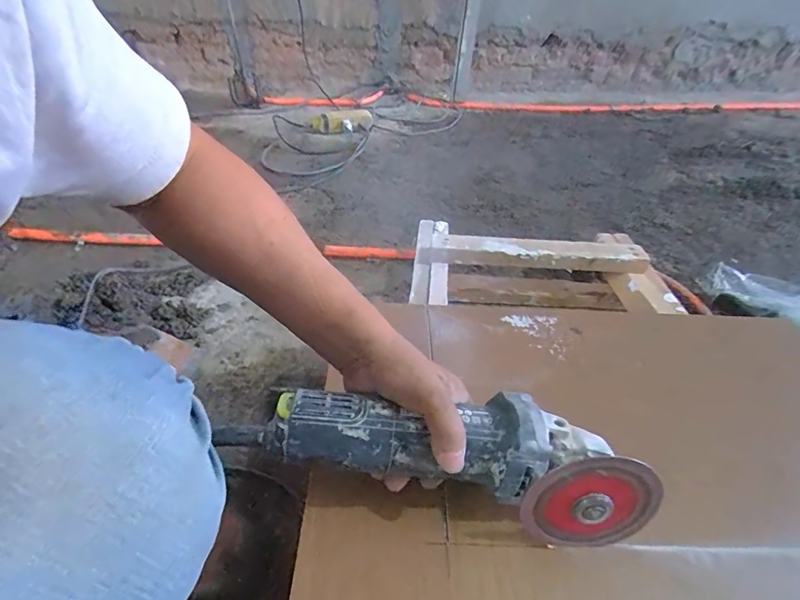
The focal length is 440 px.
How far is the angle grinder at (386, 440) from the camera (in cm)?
33.4
